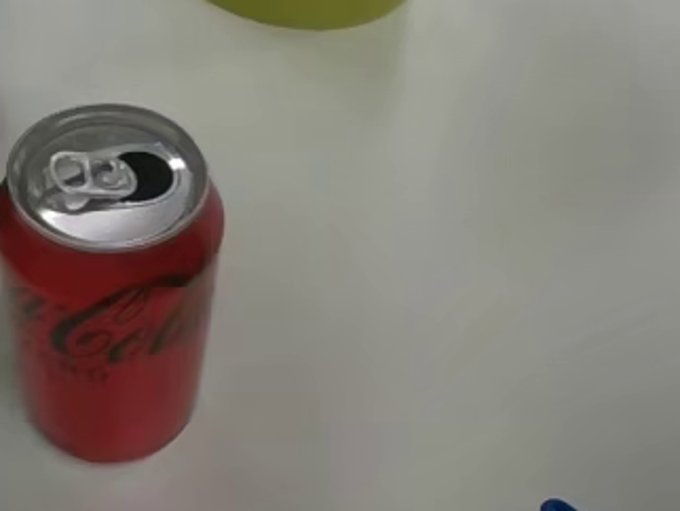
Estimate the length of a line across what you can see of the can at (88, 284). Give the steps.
Actual size ≈ 5.7 cm
Edge pixels: (5, 284), (212, 284)
Size in pixels = 212 - 5 = 207 px
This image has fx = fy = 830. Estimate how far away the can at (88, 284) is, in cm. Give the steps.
Distance from the camera = focal length × actual size / size in pixels = 830 × 5.7 / 207 = 22.9 cm
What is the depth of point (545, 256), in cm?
39.5
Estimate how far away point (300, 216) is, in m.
0.39
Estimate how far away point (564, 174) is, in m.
0.43
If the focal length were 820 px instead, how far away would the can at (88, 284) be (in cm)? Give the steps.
Distance from the camera = focal length × actual size / size in pixels = 820 × 5.7 / 207 = 22.6 cm
